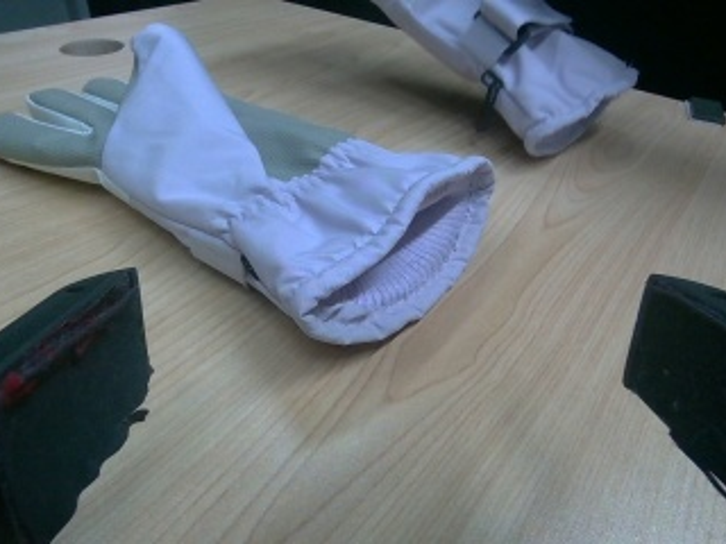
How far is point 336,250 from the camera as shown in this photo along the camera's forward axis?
0.517 feet

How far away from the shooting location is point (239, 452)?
0.135 m

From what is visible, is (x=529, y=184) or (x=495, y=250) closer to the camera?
(x=495, y=250)

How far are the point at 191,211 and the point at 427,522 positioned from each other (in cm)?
12.8

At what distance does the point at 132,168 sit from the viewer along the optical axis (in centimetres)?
19.6

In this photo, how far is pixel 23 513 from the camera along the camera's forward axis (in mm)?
56

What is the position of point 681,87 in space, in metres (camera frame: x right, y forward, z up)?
(0.248, 0.393, 0.144)

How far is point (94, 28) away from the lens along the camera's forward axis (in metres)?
0.441

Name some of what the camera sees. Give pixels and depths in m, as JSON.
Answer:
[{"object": "grey-palmed lilac glove", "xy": [234, 171], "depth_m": 0.184}]

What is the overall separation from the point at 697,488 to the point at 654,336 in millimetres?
85

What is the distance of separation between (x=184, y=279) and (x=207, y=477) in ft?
0.273

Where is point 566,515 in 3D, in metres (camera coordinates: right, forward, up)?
(0.052, 0.129, -0.063)

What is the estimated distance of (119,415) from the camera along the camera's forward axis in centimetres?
7.7

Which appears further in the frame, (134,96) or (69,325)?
(134,96)

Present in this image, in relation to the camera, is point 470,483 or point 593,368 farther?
point 593,368

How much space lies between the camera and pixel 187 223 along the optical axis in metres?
0.179

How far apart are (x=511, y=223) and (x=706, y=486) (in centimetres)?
12.9

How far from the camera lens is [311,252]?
15.6 cm
